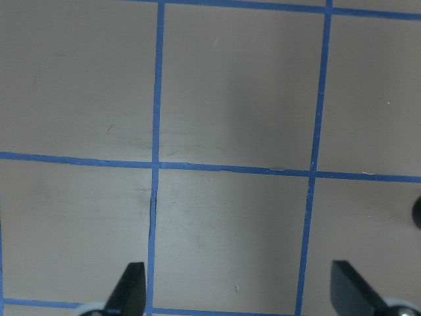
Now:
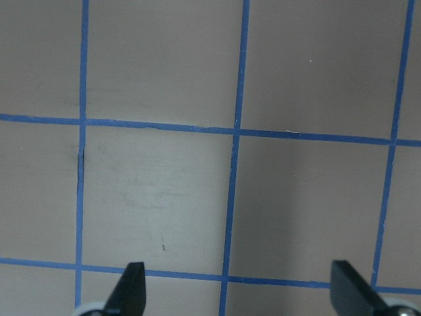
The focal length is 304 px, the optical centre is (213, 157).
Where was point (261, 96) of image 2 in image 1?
[338, 138]
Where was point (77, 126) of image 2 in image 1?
[150, 170]
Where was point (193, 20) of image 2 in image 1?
[271, 62]
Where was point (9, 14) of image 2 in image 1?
[78, 55]
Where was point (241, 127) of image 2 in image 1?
[317, 169]
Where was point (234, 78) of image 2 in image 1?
[311, 120]
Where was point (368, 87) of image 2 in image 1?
out of view
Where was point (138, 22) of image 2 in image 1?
[214, 63]
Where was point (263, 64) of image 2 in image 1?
[341, 107]
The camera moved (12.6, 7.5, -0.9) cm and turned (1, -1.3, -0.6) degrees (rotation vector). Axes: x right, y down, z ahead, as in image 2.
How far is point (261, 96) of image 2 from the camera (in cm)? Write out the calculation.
In image 1: (338, 138)
Lens distortion: small
Corrected for the turn = (338, 138) rotated by (-1, 1.3, 0.6) degrees = (346, 145)
Shift in x = 346 - 261 = 85 px
Pixels from centre = 346 - 213 = 133 px
Depth = (focal length · move right - pixels from centre · move ahead) / shift = (304 · 12.6 - 133 · (-0.9)) / 85 = (3830.4 - (-119.7)) / 85 = 3950.1 / 85 = 46.5 cm
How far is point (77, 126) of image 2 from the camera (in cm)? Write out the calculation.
In image 1: (150, 170)
Lens distortion: small
Corrected for the turn = (150, 170) rotated by (-1, 1.3, 0.6) degrees = (157, 175)
Shift in x = 157 - 77 = 80 px
Pixels from centre = 157 - 213 = -56 px
Depth = (focal length · move right - pixels from centre · move ahead) / shift = (304 · 12.6 - (-56) · (-0.9)) / 80 = (3830.4 - 50.4) / 80 = 3780 / 80 = 47.2 cm
